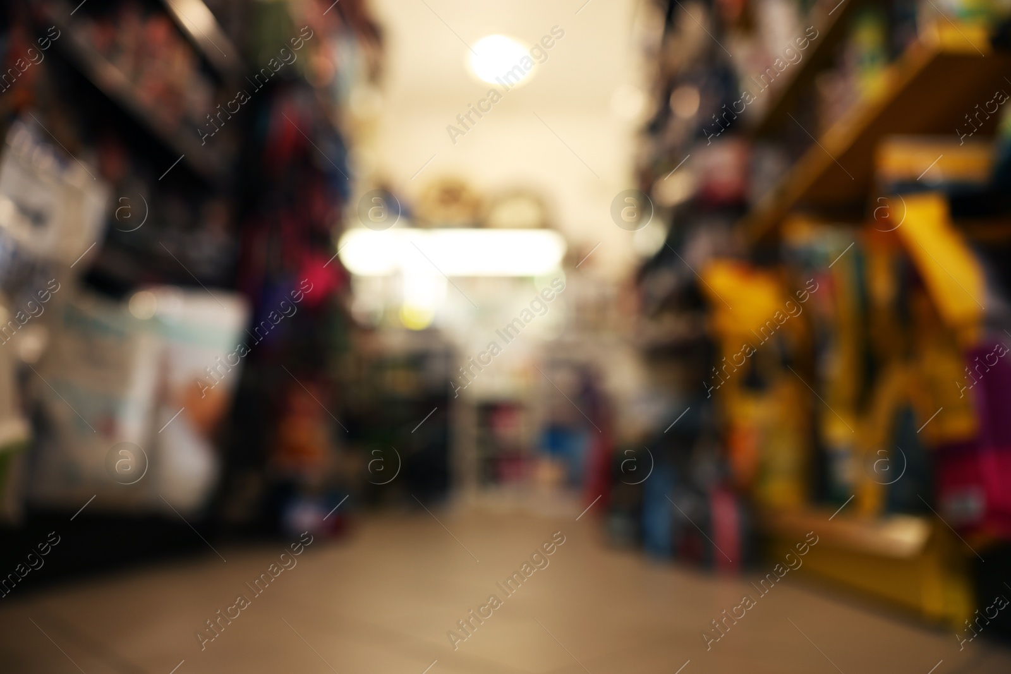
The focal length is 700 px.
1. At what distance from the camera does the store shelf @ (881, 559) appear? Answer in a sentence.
The z-distance from the camera to the store shelf @ (881, 559) is 145.2 cm.
